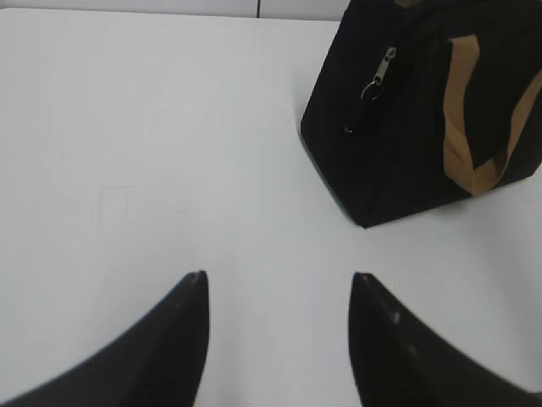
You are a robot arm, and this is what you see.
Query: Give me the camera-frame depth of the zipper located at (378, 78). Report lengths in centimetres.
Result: roughly 36.3 centimetres
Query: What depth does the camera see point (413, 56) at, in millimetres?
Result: roughly 331 millimetres
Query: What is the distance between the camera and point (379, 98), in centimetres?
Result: roughly 36.8 centimetres
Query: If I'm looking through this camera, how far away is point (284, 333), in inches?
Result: roughly 13.8 inches
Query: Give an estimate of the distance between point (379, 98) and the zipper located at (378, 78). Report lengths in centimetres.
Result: roughly 1.7 centimetres
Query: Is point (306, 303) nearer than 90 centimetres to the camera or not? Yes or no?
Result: yes
